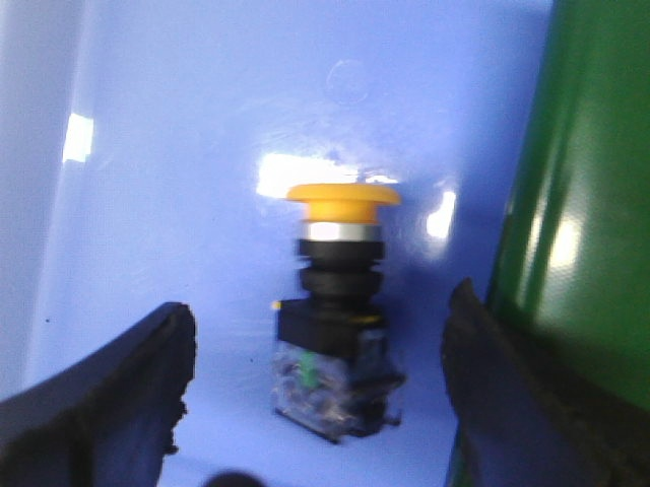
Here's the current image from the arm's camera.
Pixel (412, 123) has a depth from the camera of 16.7 cm.
Pixel (450, 61) has a depth from the camera of 16.2 cm.
Pixel (626, 70) has a depth from the camera of 11.4 cm.
Pixel (194, 136) has a depth from the camera of 19.7 cm.
Pixel (130, 185) has a depth from the camera of 20.2 cm.
Pixel (545, 355) has a depth from the camera of 8.9 cm.
The camera sees pixel (411, 195) at a depth of 16.5 cm.
